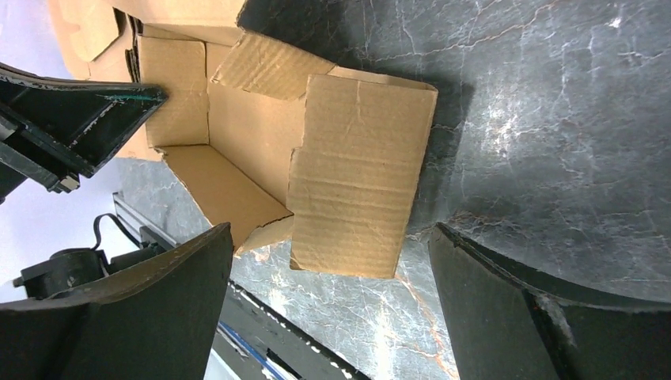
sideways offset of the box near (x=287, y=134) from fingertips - 26 millimeters left.
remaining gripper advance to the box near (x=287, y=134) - 77 millimeters.
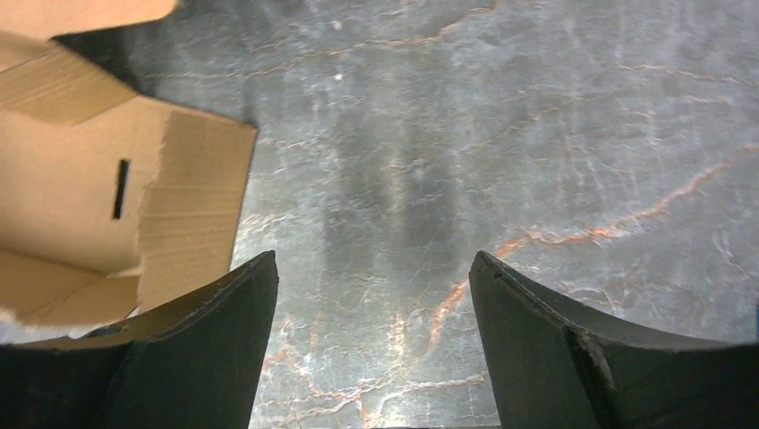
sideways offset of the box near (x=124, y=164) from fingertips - 119 millimeters left.
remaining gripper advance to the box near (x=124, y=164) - 53 millimeters.
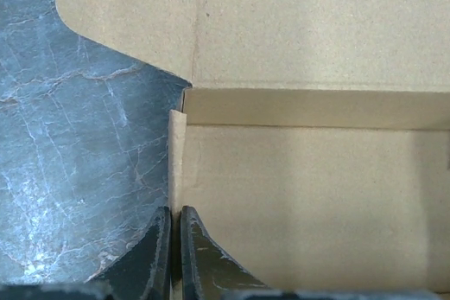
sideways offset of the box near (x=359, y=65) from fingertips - 69 millimeters right.
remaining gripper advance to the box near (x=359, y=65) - 39 millimeters.
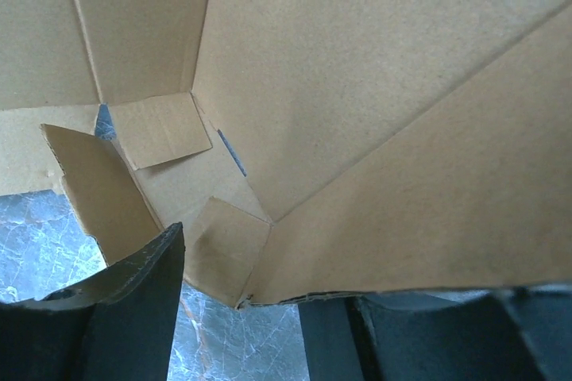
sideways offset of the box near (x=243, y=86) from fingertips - 3 millimeters right.
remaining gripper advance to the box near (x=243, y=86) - 51 millimeters.
